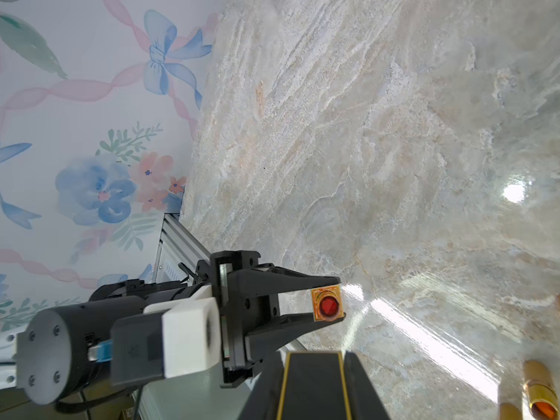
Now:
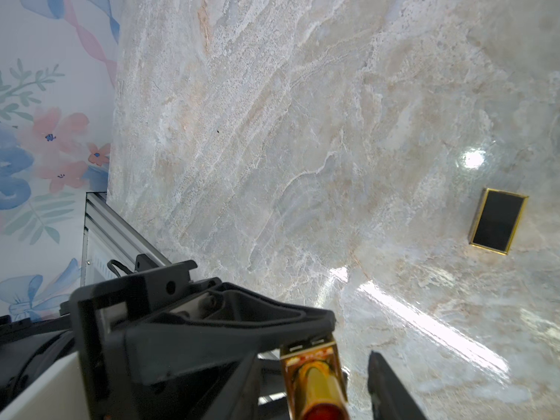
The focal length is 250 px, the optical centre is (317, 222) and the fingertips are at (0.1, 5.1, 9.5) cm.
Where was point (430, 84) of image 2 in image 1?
[405, 136]
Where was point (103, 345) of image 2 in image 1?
[222, 282]
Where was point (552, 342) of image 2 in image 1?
[495, 319]
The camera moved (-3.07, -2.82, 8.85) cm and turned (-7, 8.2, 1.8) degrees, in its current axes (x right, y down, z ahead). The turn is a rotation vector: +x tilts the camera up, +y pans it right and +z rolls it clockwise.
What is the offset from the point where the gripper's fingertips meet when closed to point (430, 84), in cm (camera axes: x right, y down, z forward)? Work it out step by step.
In image 1: (405, 136)
Lens distortion: small
Corrected for the turn = (405, 136) rotated by (7, -8.2, -1.8) degrees = (367, 102)
Shift in x = 367 - 430 = -63 px
Pixels from centre = 367 - 317 = 50 px
Depth = (focal length × move right - pixels from centre × move ahead) / shift = (250 × (-3.07) - 50 × 8.85) / (-63) = (-767.5 - 442.5) / (-63) = -1210 / (-63) = 19.2 cm
Right of the camera ≈ 8.7 cm
Down from the camera ≈ -9.9 cm
Offset = (right, down, depth) - fingertips = (8.7, -9.9, 19.2) - (0.1, 5.1, 9.5) = (8.6, -15.0, 9.7) cm
Between the fingers? no
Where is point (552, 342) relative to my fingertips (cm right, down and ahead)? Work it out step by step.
In image 1: (495, 319)
Lens distortion: small
Corrected for the turn = (495, 319) rotated by (7, -8.2, -1.8) degrees = (443, 274)
Shift in x = 443 - 552 = -109 px
Pixels from centre = 443 - 317 = 126 px
Depth = (focal length × move right - pixels from centre × move ahead) / shift = (250 × (-3.07) - 126 × 8.85) / (-109) = (-767.5 - 1115.1) / (-109) = -1882.6 / (-109) = 17.3 cm
Right of the camera ≈ 16.4 cm
Down from the camera ≈ 7.8 cm
Offset = (right, down, depth) - fingertips = (16.4, 7.8, 17.3) - (0.1, 5.1, 9.5) = (16.3, 2.7, 7.8) cm
Between the fingers? no
